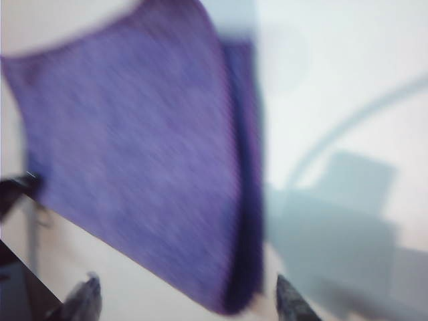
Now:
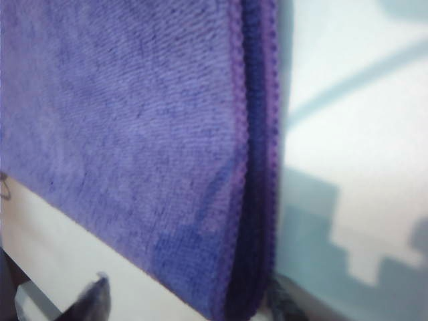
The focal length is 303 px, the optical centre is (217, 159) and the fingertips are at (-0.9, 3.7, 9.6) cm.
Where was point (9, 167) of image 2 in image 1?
[57, 205]
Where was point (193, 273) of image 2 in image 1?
[203, 277]
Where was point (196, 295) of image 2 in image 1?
[204, 293]
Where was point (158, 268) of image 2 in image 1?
[176, 276]
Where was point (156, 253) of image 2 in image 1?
[175, 265]
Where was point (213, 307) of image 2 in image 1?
[216, 301]
